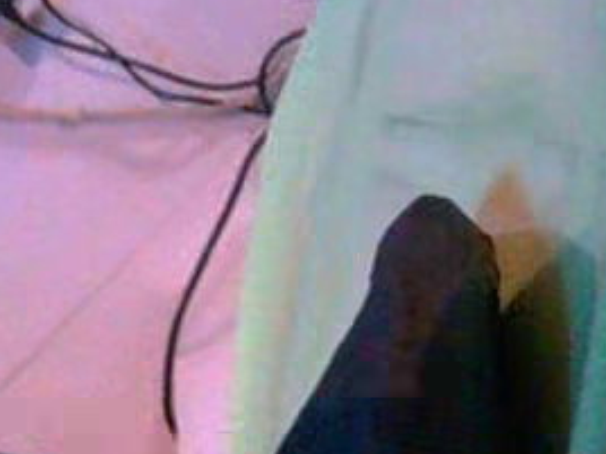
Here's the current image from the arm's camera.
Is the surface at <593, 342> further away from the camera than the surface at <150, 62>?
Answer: No.
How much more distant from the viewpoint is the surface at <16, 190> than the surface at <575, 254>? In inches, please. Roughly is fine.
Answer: About 28 in.
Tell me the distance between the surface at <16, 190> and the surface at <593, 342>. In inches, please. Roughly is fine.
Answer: About 31 in.
